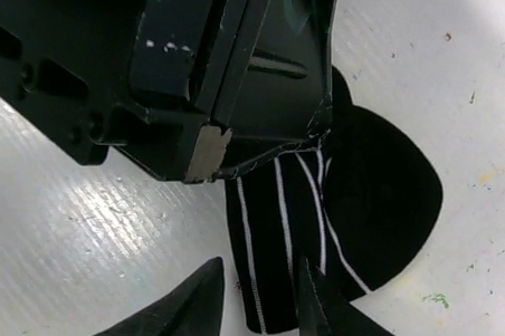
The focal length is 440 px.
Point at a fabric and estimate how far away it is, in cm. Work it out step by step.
Location: (351, 204)
Endpoints: (242, 290), (409, 140)
Size in pixels = √((409 - 242)² + (290 - 140)²) = 224 px
True size ≈ 8.6 cm
Depth = focal length × true size / size in pixels = 440 × 8.6 / 224 = 16.9 cm
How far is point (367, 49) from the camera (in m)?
0.170
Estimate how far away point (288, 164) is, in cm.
16.0
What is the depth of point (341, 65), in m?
0.169
